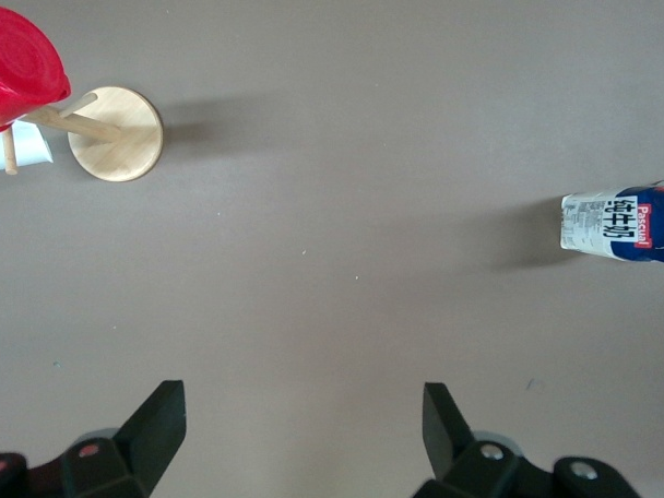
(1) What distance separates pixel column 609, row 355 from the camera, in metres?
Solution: 0.620 m.
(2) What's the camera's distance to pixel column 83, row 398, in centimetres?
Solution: 62.8 cm.
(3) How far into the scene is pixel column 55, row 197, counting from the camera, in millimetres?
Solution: 588 mm.
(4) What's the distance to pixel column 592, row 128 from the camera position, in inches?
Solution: 22.7 in.
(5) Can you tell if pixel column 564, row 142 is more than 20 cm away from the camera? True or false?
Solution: True.
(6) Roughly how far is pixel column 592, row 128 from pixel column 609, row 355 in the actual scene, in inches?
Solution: 13.0 in.
